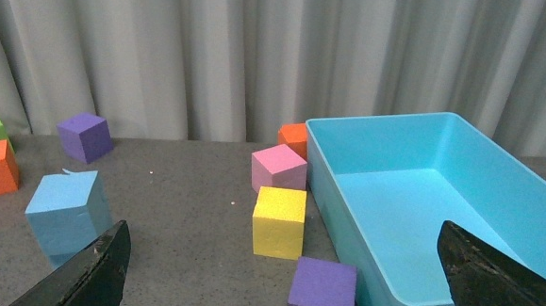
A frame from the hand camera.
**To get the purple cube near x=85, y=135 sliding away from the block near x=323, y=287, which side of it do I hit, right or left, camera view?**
right

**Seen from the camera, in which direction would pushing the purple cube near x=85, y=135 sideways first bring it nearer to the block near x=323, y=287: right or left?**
right

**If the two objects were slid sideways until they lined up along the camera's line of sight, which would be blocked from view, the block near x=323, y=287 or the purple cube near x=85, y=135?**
the purple cube

